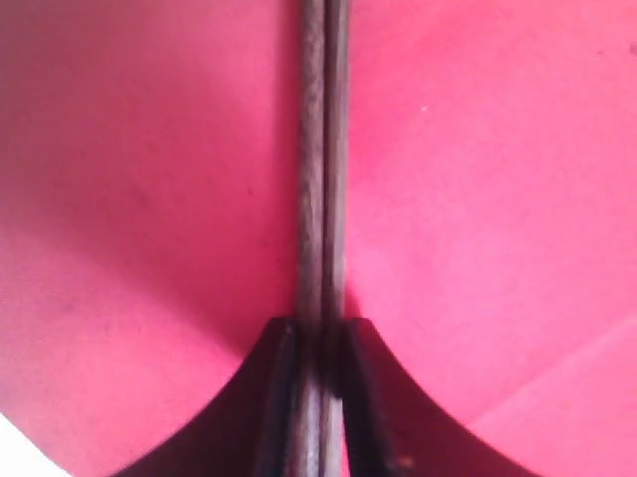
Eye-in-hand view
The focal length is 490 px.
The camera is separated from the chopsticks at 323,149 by 11.4 centimeters.
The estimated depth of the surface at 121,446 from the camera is 14.1 centimeters.
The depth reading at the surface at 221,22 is 11.4 centimeters.
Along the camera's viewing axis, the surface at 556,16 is 11.6 centimeters out.
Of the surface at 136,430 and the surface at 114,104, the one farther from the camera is the surface at 136,430.
